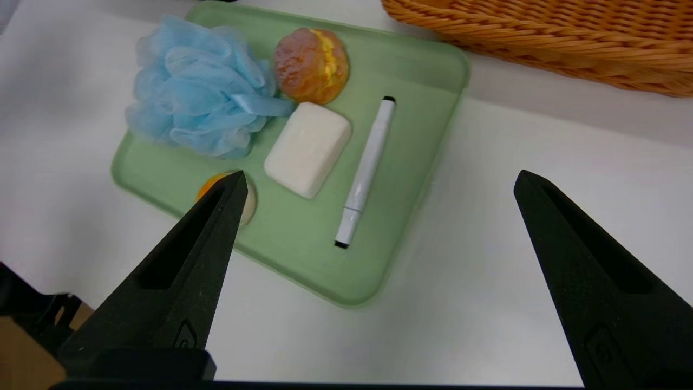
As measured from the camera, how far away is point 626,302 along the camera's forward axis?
0.227 feet

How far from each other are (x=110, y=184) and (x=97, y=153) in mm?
57

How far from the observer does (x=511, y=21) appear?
244 mm

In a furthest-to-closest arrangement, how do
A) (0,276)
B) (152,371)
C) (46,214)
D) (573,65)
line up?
(0,276), (46,214), (573,65), (152,371)

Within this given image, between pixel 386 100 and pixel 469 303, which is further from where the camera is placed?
pixel 386 100

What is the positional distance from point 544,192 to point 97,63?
63.3 centimetres

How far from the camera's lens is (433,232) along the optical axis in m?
0.314

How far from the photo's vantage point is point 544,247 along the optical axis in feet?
0.325

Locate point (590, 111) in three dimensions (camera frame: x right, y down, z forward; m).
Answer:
(0.207, -0.074, 0.298)

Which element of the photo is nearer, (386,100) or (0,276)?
(386,100)

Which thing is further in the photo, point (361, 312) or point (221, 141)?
point (221, 141)

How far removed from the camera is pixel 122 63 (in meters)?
0.502

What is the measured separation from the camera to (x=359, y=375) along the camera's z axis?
0.997 ft

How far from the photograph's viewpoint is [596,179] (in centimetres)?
28.4

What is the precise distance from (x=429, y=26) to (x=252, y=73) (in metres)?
0.166

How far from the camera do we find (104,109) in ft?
1.608

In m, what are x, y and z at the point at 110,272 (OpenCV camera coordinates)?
(-0.286, 0.090, 0.417)

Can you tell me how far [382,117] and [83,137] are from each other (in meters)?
0.434

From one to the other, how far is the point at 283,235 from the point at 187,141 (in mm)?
131

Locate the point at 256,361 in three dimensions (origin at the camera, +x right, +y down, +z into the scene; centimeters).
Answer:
(-8.9, 15.7, 33.5)

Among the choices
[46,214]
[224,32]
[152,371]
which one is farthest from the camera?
[46,214]

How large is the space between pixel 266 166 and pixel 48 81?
18.14 inches

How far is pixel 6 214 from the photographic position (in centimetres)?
50.2
